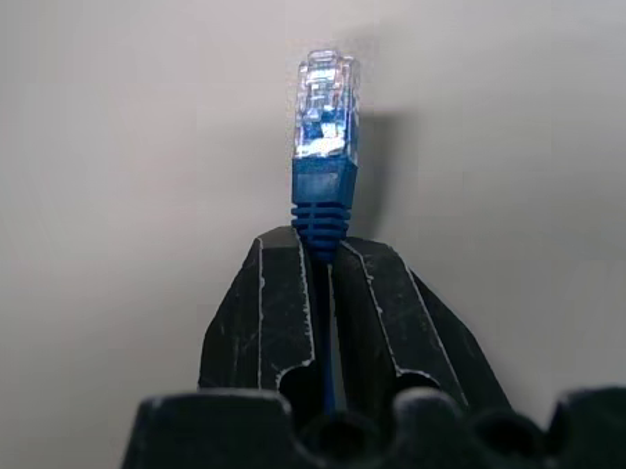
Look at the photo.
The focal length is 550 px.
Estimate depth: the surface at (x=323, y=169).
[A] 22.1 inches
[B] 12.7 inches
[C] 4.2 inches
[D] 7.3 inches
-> [C] 4.2 inches
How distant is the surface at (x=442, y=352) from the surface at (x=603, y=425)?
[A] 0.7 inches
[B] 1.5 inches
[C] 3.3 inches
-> [A] 0.7 inches
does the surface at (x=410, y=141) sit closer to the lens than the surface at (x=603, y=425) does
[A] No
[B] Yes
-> [A] No
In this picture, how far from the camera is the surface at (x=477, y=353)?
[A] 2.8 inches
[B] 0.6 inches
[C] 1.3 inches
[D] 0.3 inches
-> [A] 2.8 inches
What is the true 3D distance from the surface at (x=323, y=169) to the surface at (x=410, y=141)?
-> 0.9 inches
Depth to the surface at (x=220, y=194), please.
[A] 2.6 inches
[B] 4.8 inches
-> [B] 4.8 inches
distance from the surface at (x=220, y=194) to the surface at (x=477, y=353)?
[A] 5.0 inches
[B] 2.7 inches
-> [B] 2.7 inches
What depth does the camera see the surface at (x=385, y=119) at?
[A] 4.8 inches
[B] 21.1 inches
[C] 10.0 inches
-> [A] 4.8 inches
